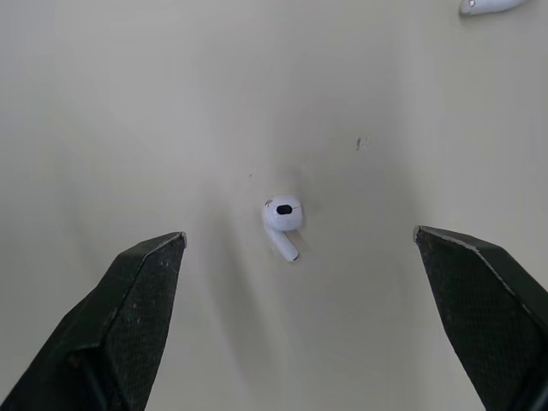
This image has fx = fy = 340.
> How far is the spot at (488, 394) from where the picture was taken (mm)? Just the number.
69
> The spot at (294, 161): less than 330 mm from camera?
yes
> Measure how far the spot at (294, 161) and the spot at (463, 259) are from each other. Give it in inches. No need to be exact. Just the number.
3
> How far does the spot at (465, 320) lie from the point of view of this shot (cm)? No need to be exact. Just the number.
8
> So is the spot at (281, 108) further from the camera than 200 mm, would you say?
no
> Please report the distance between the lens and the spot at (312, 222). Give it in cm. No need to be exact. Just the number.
14
